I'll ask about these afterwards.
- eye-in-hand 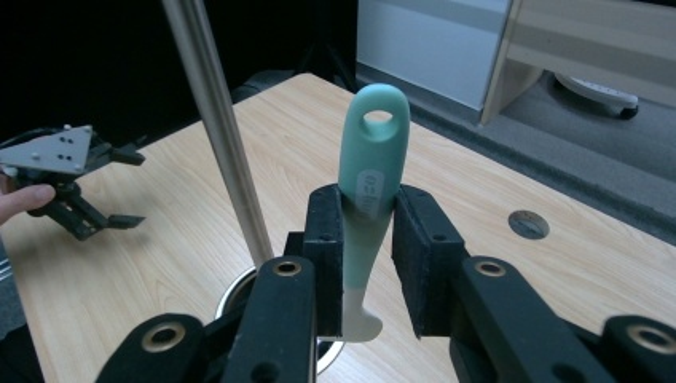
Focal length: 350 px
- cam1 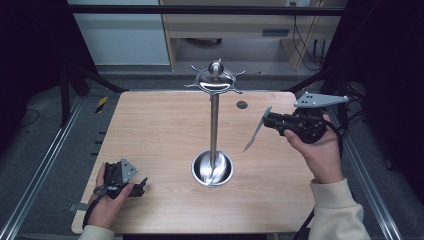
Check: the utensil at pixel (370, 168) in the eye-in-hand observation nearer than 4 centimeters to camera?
no
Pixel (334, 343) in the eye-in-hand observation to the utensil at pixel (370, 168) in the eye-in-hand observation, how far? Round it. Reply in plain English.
The actual distance between pixel (334, 343) in the eye-in-hand observation and the utensil at pixel (370, 168) in the eye-in-hand observation is close to 30 centimeters.
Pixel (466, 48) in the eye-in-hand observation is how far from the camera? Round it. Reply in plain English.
The photo places pixel (466, 48) in the eye-in-hand observation at a depth of 148 centimeters.
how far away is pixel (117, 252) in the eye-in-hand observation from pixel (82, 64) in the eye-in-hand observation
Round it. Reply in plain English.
Between pixel (82, 64) in the eye-in-hand observation and pixel (117, 252) in the eye-in-hand observation, the distance is 116 centimeters.
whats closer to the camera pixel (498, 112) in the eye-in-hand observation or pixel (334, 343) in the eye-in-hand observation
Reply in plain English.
Weighing pixel (498, 112) in the eye-in-hand observation against pixel (334, 343) in the eye-in-hand observation for camera distance, the nearer is pixel (334, 343) in the eye-in-hand observation.
